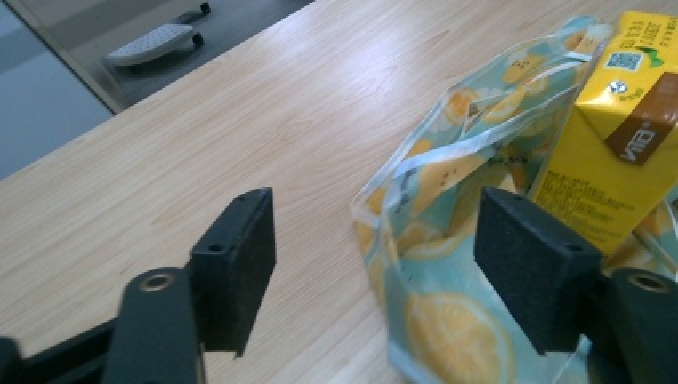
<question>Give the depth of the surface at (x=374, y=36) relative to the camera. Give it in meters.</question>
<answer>0.367m.</answer>
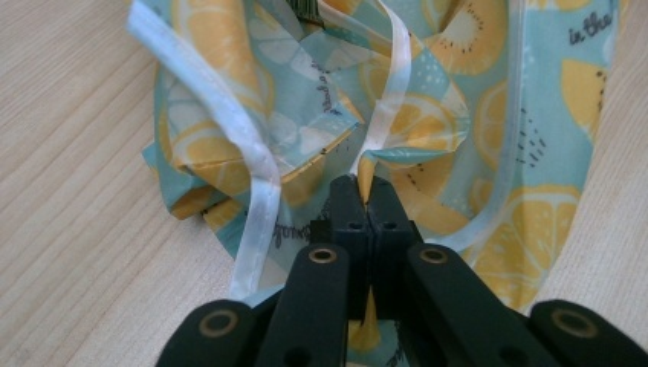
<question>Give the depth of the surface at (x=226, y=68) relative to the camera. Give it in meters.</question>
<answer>0.091m.</answer>
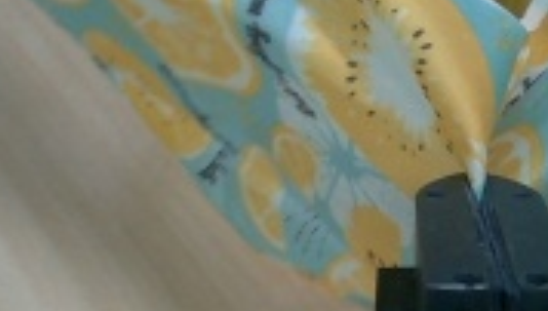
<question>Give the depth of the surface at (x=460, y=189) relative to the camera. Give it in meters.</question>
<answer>0.111m.</answer>
